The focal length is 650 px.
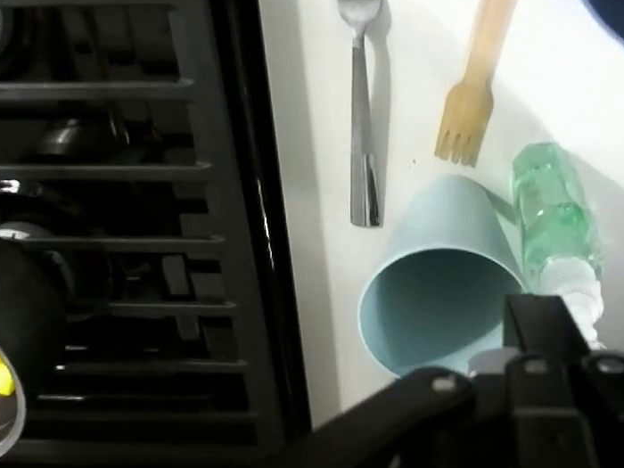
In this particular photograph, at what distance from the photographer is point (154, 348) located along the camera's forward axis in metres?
0.554

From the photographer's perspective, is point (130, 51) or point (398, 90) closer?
point (398, 90)

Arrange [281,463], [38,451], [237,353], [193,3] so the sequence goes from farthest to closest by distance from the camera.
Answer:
[38,451] > [237,353] > [193,3] > [281,463]

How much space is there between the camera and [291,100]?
42.1 centimetres

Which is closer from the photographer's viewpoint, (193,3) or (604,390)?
(604,390)

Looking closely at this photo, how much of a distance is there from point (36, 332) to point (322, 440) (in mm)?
383

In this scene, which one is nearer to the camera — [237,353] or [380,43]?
[380,43]

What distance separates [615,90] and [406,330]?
0.191 m

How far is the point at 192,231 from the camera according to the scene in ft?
1.591

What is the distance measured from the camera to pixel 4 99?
42.4 centimetres

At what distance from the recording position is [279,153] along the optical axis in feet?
1.443

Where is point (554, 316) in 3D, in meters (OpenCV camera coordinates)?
(0.056, 0.019, 0.144)

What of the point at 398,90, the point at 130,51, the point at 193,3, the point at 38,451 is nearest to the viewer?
the point at 193,3

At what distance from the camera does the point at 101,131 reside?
0.462 meters

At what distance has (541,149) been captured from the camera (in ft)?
1.254

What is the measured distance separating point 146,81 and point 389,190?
15.9 centimetres

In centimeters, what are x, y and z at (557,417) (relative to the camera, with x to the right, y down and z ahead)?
(3.8, 2.9, 9.7)

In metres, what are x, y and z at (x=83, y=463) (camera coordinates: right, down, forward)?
(-0.184, 0.189, 0.567)

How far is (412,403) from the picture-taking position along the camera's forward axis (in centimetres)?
11.1

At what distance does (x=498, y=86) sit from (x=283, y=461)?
1.100 ft

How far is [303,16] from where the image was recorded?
396 mm

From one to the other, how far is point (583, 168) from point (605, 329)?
5.15 inches

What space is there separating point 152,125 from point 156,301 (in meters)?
0.122
